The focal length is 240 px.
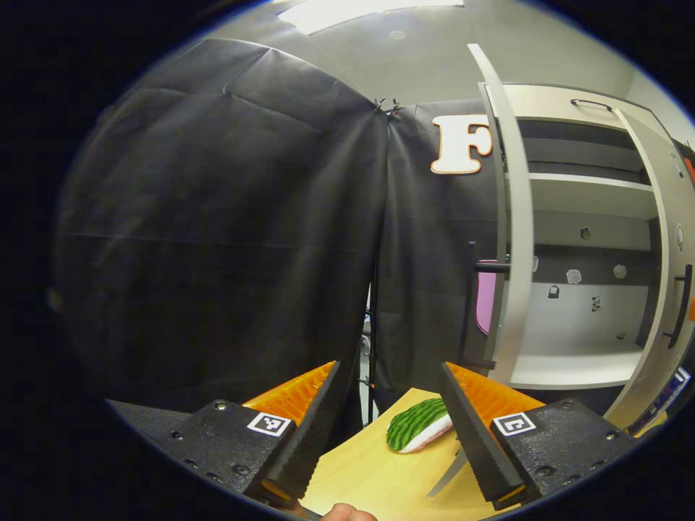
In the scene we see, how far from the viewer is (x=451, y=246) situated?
0.70 metres

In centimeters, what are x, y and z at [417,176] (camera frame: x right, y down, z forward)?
(24.8, -35.8, 78.4)

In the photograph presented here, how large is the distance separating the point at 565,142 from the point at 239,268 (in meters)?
0.84

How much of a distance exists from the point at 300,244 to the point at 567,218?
732 millimetres

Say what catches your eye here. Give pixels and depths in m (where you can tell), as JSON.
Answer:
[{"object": "light wooden table", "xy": [379, 477]}, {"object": "coaster", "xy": [420, 425], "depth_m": 0.436}, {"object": "cabinet", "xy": [582, 239], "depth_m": 0.380}]

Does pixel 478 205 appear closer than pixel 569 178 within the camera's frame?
No

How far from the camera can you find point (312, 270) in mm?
582

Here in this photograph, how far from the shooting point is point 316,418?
0.08 metres

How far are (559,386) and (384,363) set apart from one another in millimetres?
650

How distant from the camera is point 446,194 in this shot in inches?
27.73

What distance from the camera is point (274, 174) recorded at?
49.1 cm

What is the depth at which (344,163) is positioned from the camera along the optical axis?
656mm

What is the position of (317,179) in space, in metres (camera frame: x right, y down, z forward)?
(-0.088, -0.244, 0.588)

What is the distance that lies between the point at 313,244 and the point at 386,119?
76.3cm

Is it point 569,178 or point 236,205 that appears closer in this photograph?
point 569,178

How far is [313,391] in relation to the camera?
0.10 m

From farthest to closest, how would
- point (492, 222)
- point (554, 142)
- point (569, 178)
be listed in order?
point (492, 222) > point (554, 142) > point (569, 178)

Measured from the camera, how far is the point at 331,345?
0.64 meters
